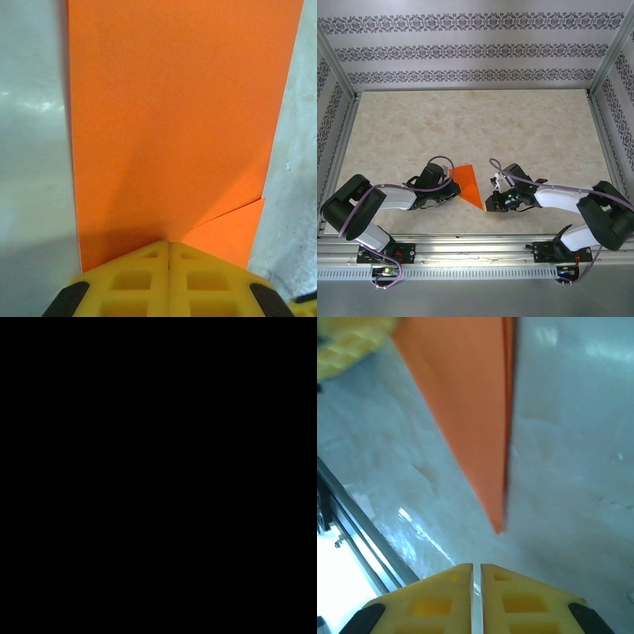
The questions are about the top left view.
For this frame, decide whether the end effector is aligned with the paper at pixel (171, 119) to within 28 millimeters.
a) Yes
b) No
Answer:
b)
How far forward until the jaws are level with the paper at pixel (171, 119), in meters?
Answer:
0.011 meters
